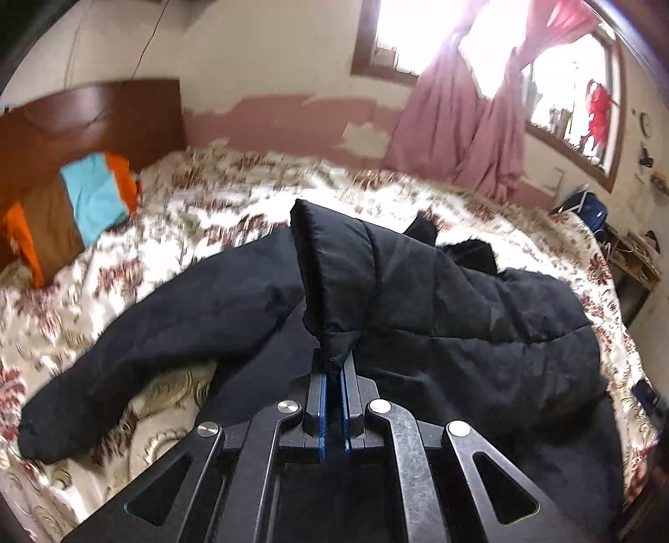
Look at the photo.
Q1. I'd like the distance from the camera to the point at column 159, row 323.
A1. 17.2 centimeters

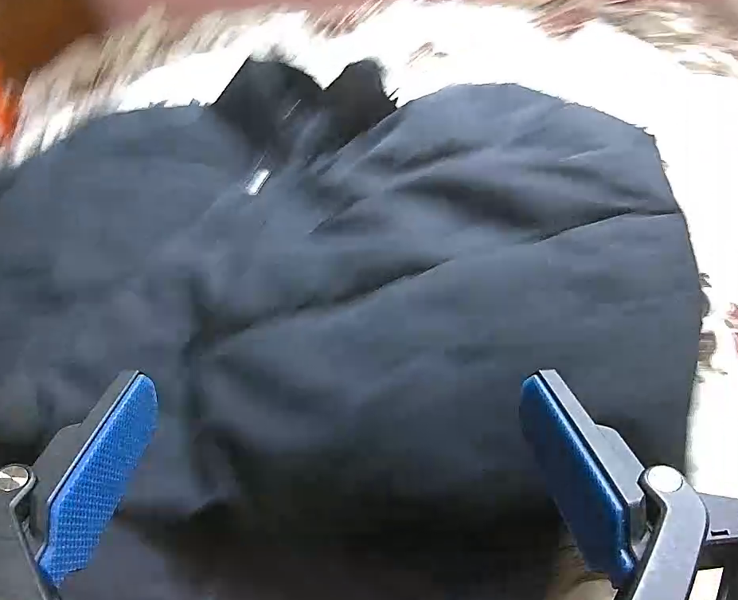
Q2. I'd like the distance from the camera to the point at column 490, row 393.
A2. 17.9 centimeters

